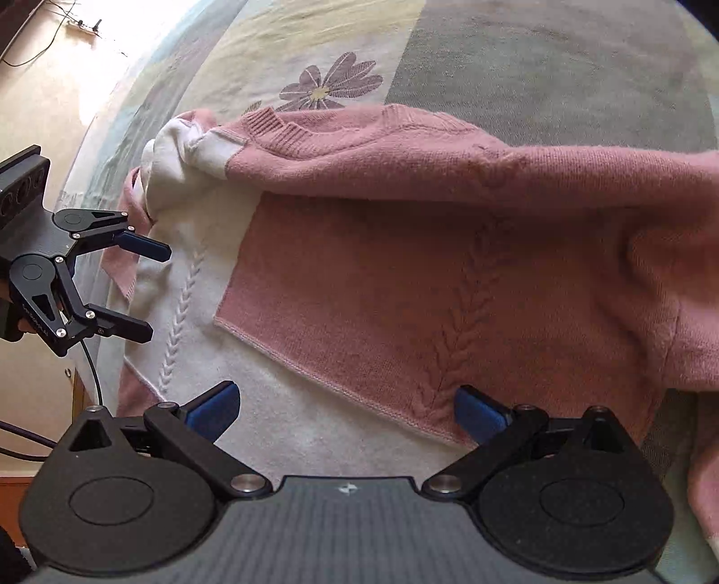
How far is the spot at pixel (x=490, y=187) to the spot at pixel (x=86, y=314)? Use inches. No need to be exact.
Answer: The spot at pixel (x=490, y=187) and the spot at pixel (x=86, y=314) sit about 9 inches from each other.
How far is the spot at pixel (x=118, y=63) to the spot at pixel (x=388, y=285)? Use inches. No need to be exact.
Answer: The spot at pixel (x=118, y=63) and the spot at pixel (x=388, y=285) sit about 79 inches from each other.
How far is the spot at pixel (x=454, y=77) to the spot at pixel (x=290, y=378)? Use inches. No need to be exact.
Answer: The spot at pixel (x=454, y=77) and the spot at pixel (x=290, y=378) sit about 9 inches from each other.
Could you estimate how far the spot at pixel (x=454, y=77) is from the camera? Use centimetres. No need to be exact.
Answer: The spot at pixel (x=454, y=77) appears at a camera distance of 18 centimetres.
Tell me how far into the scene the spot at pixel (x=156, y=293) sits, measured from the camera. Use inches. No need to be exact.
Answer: The estimated depth of the spot at pixel (x=156, y=293) from the camera is 12 inches.
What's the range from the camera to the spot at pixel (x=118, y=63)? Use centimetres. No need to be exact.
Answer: Along the camera's viewing axis, the spot at pixel (x=118, y=63) is 109 centimetres out.
